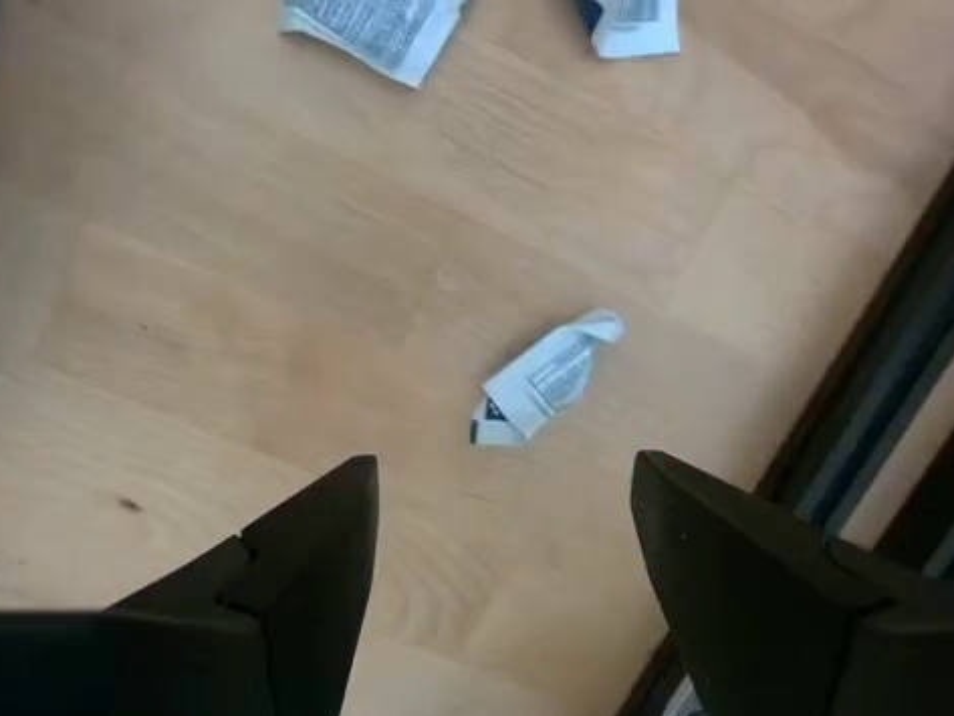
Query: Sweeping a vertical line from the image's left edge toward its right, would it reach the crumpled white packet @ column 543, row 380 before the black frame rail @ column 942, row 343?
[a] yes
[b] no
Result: a
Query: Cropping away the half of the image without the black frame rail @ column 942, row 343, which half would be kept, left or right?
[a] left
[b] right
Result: b
